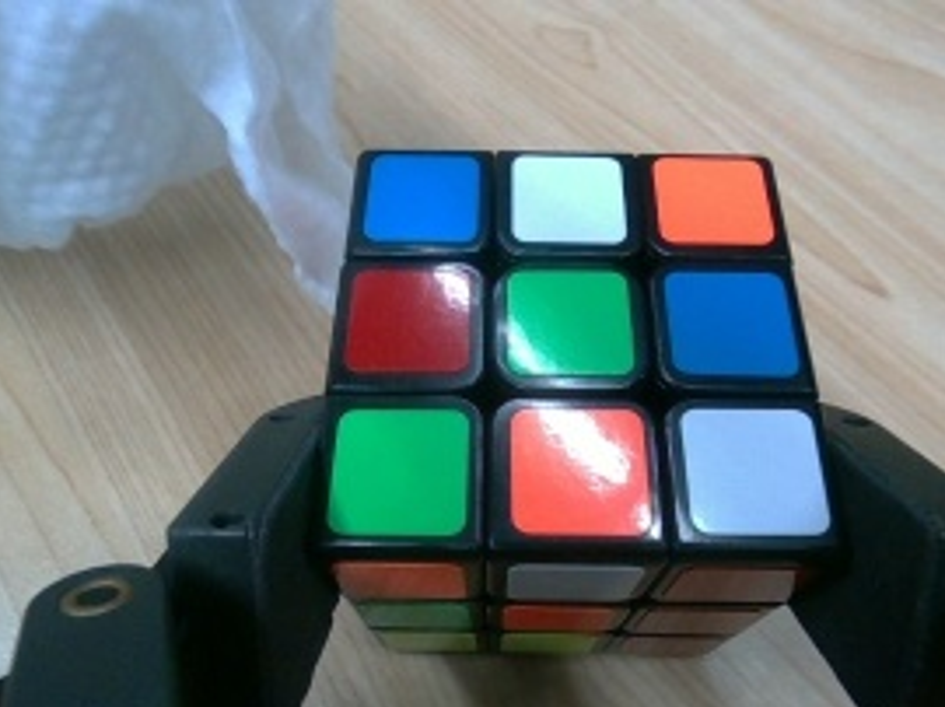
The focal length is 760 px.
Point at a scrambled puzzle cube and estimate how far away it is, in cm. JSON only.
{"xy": [572, 323], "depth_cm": 7.9}
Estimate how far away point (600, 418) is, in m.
0.074
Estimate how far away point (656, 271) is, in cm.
8.2
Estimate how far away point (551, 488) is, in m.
0.071
